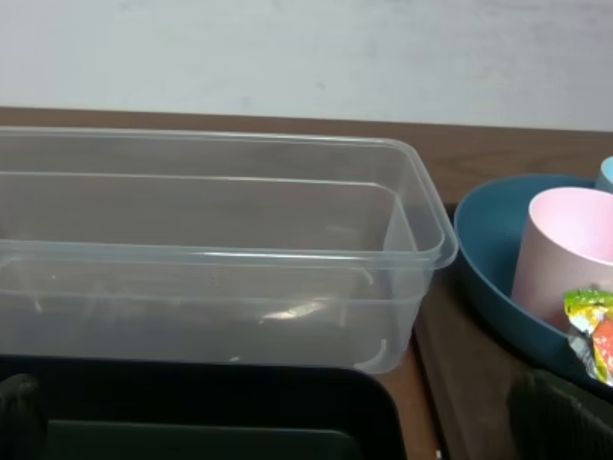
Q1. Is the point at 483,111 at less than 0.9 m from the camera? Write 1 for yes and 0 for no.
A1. 1

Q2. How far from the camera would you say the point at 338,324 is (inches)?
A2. 10.5 in

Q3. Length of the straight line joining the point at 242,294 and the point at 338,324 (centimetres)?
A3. 5.6 cm

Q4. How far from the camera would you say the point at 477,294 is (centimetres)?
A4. 31.2 cm

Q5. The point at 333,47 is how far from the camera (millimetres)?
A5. 548 mm

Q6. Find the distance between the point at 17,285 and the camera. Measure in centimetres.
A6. 24.0 cm

